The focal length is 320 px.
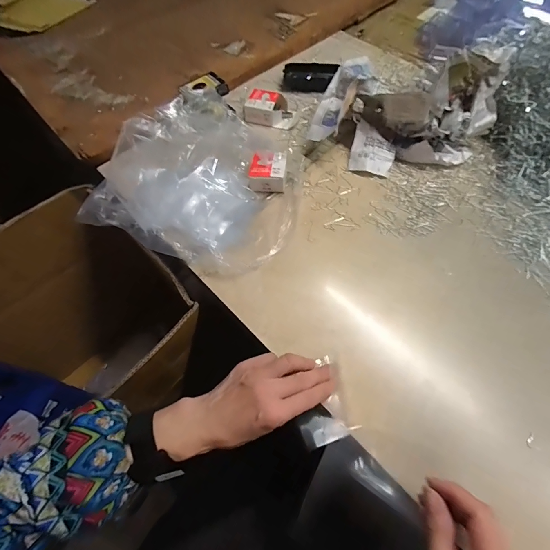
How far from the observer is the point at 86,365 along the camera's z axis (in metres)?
0.860

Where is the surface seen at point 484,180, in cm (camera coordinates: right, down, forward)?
(31.0, -14.0, 47.7)

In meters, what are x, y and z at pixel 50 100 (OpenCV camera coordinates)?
(-0.407, -0.316, 0.583)

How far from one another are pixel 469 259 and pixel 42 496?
504 mm

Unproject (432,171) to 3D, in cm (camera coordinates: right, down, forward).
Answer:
(24.1, -15.8, 49.3)

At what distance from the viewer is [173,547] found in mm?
410

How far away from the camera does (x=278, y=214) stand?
18.19 inches

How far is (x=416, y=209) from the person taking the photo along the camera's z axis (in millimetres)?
460

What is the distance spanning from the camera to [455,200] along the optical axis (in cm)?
46.4

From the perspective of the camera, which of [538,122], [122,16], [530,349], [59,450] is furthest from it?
[122,16]

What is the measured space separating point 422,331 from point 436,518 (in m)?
0.181

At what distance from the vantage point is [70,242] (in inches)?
24.69

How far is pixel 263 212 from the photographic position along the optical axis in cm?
46.4

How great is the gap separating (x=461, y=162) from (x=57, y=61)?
790 millimetres

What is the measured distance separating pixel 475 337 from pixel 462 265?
9.5cm

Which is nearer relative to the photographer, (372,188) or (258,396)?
(258,396)

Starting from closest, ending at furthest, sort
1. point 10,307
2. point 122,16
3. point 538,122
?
point 538,122 < point 10,307 < point 122,16

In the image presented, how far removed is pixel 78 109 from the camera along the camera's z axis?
57.4 centimetres

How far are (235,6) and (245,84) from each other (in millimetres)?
262

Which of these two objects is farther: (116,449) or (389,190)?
(389,190)

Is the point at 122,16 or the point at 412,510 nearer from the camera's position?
the point at 412,510

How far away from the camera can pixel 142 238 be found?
448 millimetres

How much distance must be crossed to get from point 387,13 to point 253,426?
0.881 metres
